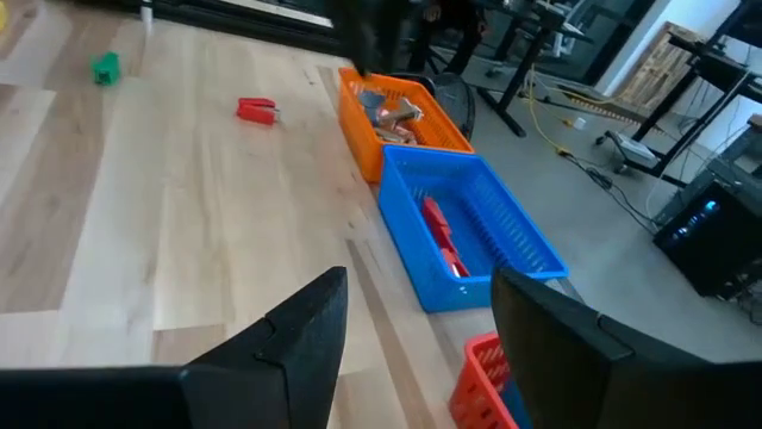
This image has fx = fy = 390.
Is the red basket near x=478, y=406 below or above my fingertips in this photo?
below
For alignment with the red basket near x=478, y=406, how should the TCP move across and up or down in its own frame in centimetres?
right 3.8cm, then down 11.6cm
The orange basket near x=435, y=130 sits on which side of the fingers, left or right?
right
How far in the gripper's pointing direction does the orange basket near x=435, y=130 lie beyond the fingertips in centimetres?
around 36.0cm
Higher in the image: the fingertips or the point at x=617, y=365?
the fingertips
